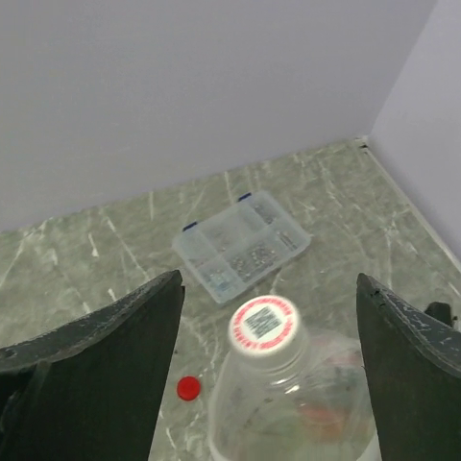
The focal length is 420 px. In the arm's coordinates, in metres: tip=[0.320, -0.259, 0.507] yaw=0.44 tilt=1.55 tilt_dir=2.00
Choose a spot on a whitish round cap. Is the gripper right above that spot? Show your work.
Whitish round cap: pixel (268, 338)
Going straight down, the gripper lands at: (255, 312)
Error right in the picture ≈ 0.005 m
Error up in the picture ≈ -0.011 m
Picture right, in the arm's axes = (cos(yaw), sin(yaw)) = (cos(0.44), sin(0.44)) = (0.905, 0.426)
Picture up, in the arm's axes = (-sin(yaw), cos(yaw)) = (-0.426, 0.905)
Move = error right × picture right + error up × picture up = 0.005 × (0.905, 0.426) + (-0.011) × (-0.426, 0.905) = (0.009, -0.008) m
New position = tip + move = (0.320, -0.259) + (0.009, -0.008) = (0.329, -0.267) m
Distance to move = √(0.009² + (-0.008)²) = 0.012 m
Lined up (within 0.02 m)? 0.012 < 0.02, so yes
